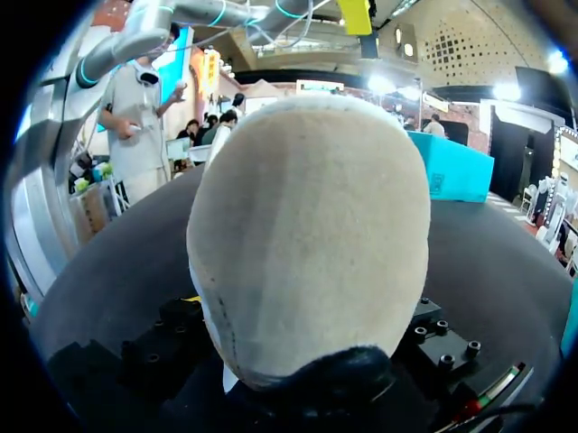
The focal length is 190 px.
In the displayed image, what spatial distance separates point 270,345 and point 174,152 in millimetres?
2904

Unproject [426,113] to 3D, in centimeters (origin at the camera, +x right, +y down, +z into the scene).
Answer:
(338.8, -294.8, 369.7)

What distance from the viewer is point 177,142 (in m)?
2.051

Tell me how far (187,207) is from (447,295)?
1.273 ft

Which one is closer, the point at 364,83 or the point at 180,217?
the point at 180,217

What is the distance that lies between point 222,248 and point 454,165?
0.470 meters

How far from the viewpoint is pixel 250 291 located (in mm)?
43

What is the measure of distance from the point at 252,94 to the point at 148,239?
528.4 centimetres

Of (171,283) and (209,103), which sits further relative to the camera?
(209,103)

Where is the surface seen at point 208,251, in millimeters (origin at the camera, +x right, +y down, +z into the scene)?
(-26, 8, 47)

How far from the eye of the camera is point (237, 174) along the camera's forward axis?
0.044 meters

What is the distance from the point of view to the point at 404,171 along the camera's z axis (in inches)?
1.73

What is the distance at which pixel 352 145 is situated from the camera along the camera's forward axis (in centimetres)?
4.2

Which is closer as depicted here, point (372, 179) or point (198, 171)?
point (372, 179)

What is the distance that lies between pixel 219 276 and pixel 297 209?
0.028 m

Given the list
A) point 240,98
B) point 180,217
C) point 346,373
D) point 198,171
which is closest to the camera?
point 346,373

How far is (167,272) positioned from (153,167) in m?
0.875

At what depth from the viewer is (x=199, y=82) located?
313.9 centimetres

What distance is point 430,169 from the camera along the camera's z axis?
315mm

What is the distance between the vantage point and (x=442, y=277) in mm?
147

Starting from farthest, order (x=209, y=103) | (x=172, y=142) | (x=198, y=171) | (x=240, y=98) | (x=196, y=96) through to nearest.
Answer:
(x=209, y=103) > (x=196, y=96) > (x=240, y=98) > (x=172, y=142) > (x=198, y=171)

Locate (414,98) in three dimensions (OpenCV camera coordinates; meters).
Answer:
(3.095, -3.394, 3.736)

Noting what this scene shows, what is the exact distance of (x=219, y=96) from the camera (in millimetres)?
3752
